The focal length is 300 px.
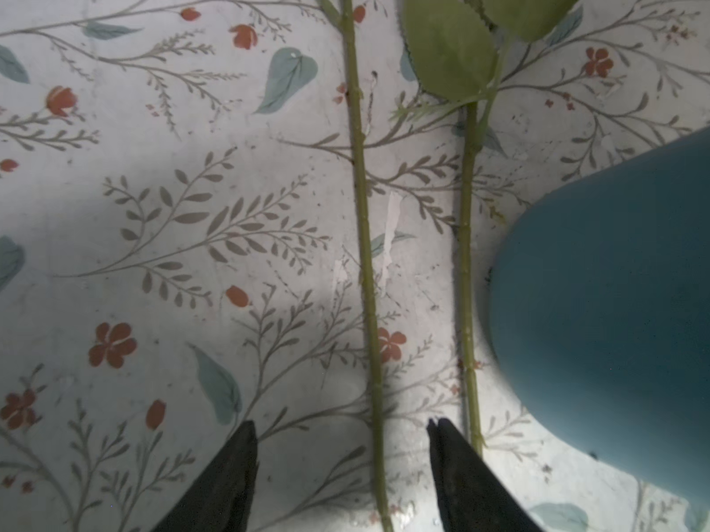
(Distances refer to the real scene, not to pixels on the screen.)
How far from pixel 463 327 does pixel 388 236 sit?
0.149 ft

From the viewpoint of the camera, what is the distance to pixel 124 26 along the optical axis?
12.1 centimetres

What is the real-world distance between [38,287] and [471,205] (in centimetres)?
17.0

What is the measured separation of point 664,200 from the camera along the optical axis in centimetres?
6.7

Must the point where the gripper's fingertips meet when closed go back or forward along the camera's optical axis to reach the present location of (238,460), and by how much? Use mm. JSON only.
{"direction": "back", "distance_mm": 19}

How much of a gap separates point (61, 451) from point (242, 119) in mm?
134

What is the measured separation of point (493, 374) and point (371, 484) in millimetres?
64

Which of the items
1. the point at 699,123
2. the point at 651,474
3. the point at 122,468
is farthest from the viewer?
the point at 699,123

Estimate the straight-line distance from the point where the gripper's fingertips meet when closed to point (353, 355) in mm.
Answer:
31

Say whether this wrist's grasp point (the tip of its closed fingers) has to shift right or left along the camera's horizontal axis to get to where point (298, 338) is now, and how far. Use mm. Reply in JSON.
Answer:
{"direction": "left", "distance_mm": 18}

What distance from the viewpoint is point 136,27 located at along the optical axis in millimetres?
122

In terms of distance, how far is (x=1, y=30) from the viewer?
0.377ft

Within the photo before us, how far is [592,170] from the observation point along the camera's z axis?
0.142m

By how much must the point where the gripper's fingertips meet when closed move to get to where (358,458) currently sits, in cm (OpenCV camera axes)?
(0.5, 1.8, 2.1)

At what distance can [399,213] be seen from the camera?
128 mm

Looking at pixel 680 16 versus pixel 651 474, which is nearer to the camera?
pixel 651 474

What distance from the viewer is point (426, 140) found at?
133 millimetres

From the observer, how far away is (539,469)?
12.3cm

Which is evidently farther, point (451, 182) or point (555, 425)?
point (451, 182)

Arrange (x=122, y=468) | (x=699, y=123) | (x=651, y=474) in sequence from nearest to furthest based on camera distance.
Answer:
(x=651, y=474) < (x=122, y=468) < (x=699, y=123)

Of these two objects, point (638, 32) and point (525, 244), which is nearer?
point (525, 244)

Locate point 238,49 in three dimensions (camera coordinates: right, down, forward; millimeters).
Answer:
(-51, -87, 127)

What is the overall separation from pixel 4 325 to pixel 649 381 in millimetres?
195

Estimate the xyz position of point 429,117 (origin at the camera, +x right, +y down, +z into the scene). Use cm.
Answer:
(3.3, -6.2, 13.4)

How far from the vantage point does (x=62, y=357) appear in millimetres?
105

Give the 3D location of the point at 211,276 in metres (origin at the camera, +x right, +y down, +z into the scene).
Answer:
(-0.057, 0.004, 0.115)

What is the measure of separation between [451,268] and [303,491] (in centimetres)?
10.0
